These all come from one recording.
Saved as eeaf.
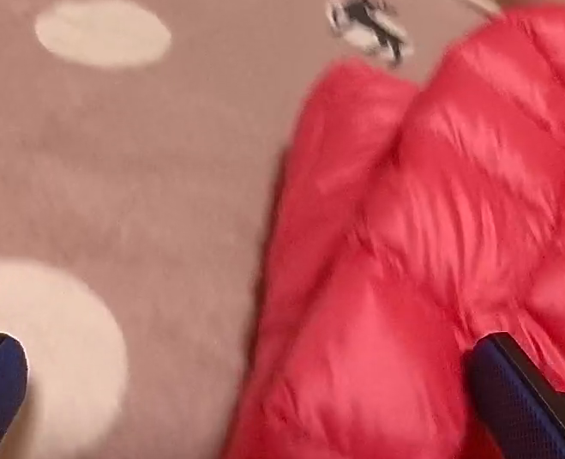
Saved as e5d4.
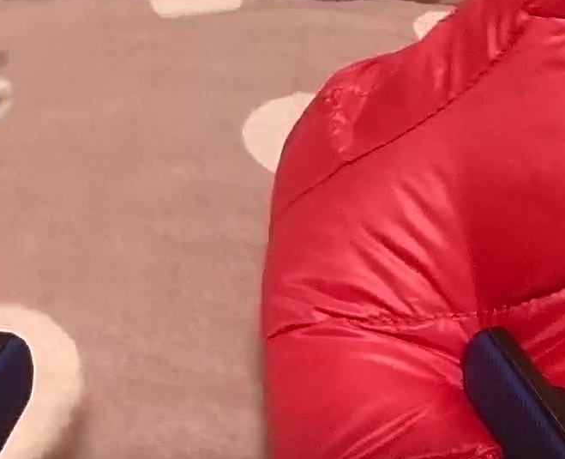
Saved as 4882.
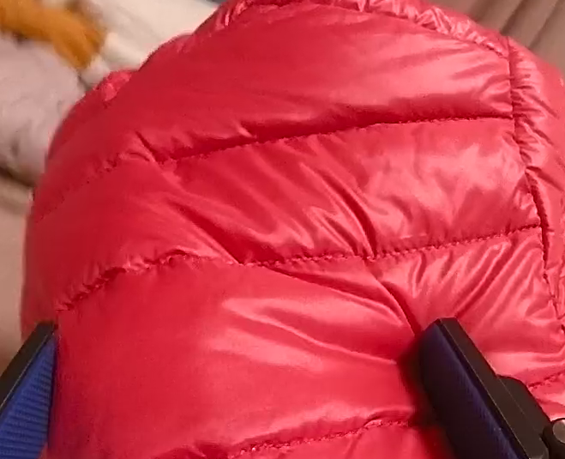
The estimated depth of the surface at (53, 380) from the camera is 110mm.
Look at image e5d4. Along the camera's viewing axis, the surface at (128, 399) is 155mm out.
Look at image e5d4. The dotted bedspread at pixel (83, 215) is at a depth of 205mm.
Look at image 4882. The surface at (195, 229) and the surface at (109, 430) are 47mm apart.
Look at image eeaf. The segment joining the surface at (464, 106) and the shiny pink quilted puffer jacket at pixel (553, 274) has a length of 53mm.
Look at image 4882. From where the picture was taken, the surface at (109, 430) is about 97mm away.
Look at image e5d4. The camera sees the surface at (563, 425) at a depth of 78mm.
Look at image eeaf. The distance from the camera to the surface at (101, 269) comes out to 158mm.
